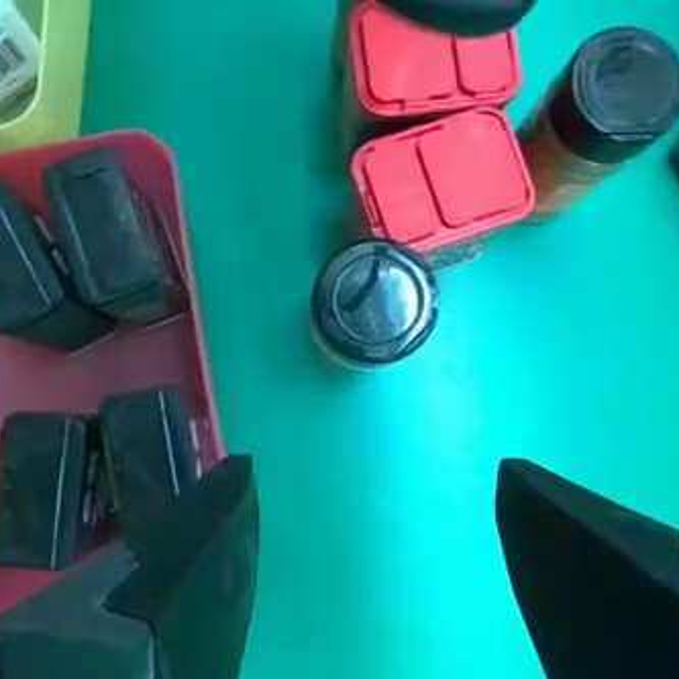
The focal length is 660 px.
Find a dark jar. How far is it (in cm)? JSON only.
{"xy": [616, 100], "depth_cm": 23.6}
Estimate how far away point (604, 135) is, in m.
0.24
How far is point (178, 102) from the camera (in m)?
0.34
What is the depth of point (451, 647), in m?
0.33
